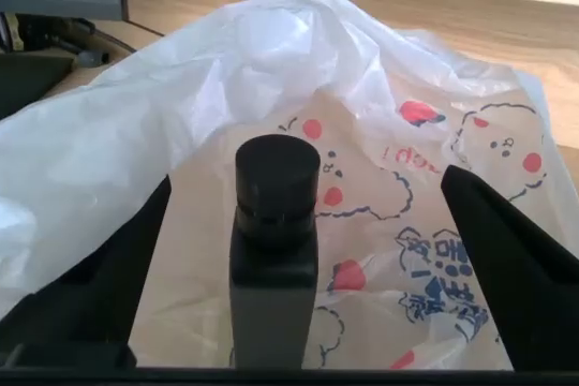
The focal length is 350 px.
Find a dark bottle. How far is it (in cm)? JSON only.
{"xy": [275, 267], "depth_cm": 12.3}
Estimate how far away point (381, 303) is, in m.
0.221
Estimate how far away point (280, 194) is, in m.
0.112
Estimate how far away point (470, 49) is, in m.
0.384
